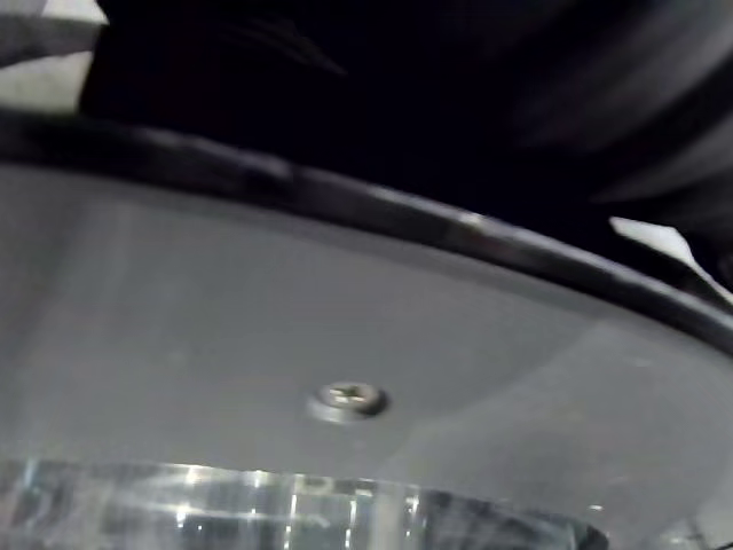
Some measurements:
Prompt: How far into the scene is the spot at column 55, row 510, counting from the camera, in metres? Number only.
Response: 0.088

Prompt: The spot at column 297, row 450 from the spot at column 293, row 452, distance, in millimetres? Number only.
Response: 1

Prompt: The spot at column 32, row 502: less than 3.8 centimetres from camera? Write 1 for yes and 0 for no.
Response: 0

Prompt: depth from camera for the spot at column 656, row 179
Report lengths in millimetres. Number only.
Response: 61

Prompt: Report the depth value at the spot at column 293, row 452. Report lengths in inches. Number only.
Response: 2.4

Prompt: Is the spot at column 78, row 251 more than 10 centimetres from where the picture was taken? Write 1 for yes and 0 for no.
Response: 0

